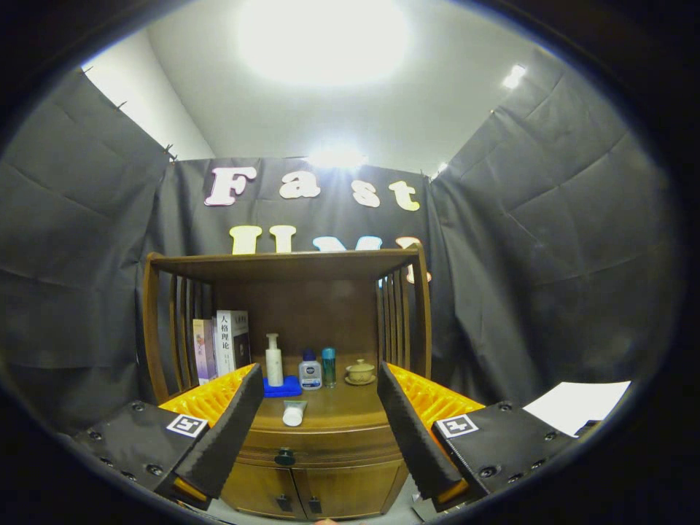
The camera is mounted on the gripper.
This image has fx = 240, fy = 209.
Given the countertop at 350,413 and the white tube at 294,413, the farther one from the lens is the countertop.
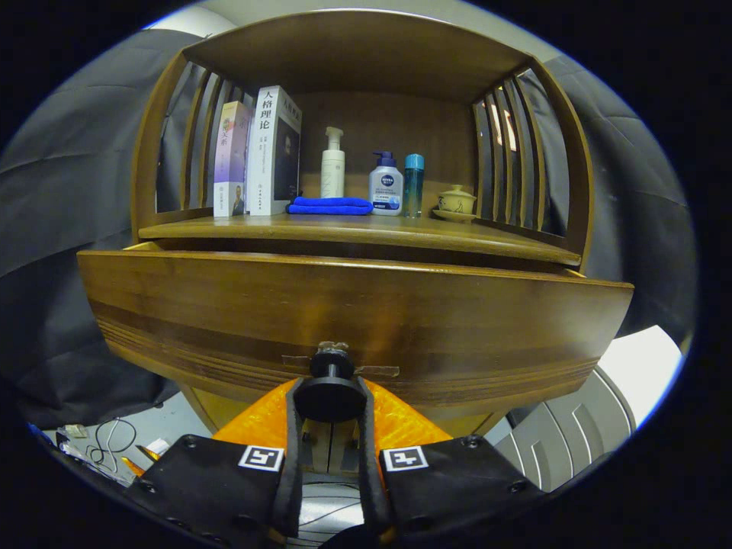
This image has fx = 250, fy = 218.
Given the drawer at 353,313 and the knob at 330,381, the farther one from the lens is the drawer.
